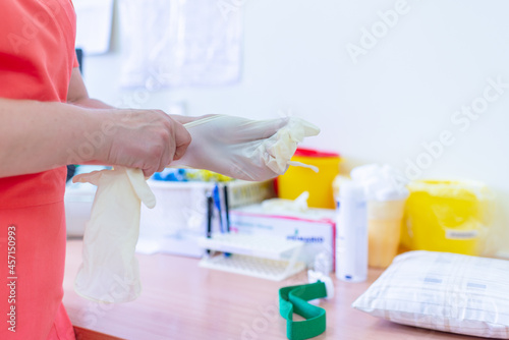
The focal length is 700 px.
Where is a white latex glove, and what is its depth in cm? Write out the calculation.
Position in the image: (244, 146)
Endpoints: (170, 163), (319, 132)
Size in pixels = √((319 - 170)² + (163 - 132)²) = 152 px
Physical size ≈ 21.7 cm
Distance from the camera = focal length × physical size / size in pixels = 700 × 21.7 / 152 = 99.9 cm
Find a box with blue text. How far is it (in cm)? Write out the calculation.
Position in the image: (290, 228)
Endpoints: (230, 214), (335, 238)
Size in pixels = √((335 - 230)² + (238 - 214)²) = 108 px
Physical size ≈ 20.5 cm
Distance from the camera = focal length × physical size / size in pixels = 700 × 20.5 / 108 = 132.9 cm
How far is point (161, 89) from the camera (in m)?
1.73
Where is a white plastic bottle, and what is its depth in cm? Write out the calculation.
Position in the image: (351, 233)
Endpoints: (351, 181), (351, 281)
Size in pixels = 281 - 181 = 100 px
Physical size ≈ 17.7 cm
Distance from the camera = focal length × physical size / size in pixels = 700 × 17.7 / 100 = 123.9 cm
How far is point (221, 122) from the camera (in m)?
1.00
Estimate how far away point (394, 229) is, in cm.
129.5
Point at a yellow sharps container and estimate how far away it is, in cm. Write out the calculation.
Position in the image: (447, 216)
Endpoints: (403, 220), (490, 213)
Size in pixels = √((490 - 403)² + (220 - 213)²) = 87 px
Physical size ≈ 15.9 cm
Distance from the camera = focal length × physical size / size in pixels = 700 × 15.9 / 87 = 127.9 cm
